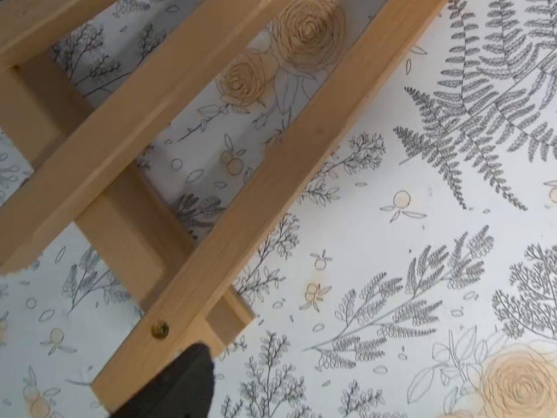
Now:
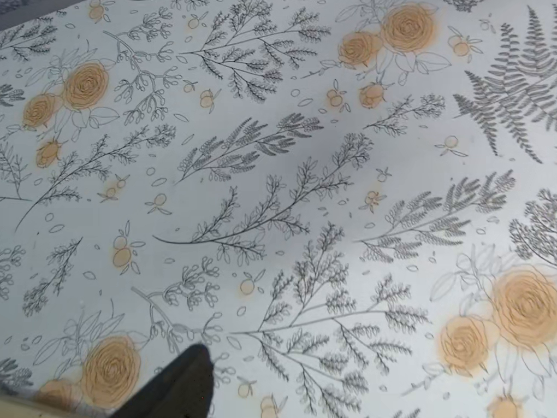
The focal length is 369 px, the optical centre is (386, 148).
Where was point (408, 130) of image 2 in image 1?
[341, 192]
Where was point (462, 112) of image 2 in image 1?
[410, 154]
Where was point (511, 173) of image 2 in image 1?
[487, 230]
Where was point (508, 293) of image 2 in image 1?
[499, 380]
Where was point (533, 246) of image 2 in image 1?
[524, 320]
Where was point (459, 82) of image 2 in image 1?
[399, 108]
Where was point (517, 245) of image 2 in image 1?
[505, 322]
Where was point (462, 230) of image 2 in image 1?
[433, 315]
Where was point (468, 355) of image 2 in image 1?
out of view
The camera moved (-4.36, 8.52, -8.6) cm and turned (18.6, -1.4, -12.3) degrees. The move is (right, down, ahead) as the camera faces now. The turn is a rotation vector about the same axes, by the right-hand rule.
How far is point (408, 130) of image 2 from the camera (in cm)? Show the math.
In image 1: (341, 192)
Lens distortion: small
Corrected for the turn = (341, 192) rotated by (-18.6, 1.4, 12.3) degrees = (324, 311)
Disparity in y = 311 - 130 = 181 px
Pixels from centre = 311 - 148 = 163 px
Depth = (focal length * move down - pixels from centre * move ahead) / disparity = (369 * 8.52 - 163 * (-8.6)) / 181 = (3143.88 - (-1401.8)) / 181 = 4545.68 / 181 = 25.1 cm
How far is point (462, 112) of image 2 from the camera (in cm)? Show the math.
In image 1: (410, 154)
Lens distortion: small
Corrected for the turn = (410, 154) rotated by (-18.6, 1.4, 12.3) degrees = (405, 285)
Disparity in y = 285 - 112 = 173 px
Pixels from centre = 285 - 148 = 137 px
Depth = (focal length * move down - pixels from centre * move ahead) / disparity = (369 * 8.52 - 137 * (-8.6)) / 173 = (3143.88 - (-1178.2)) / 173 = 4322.08 / 173 = 25.0 cm
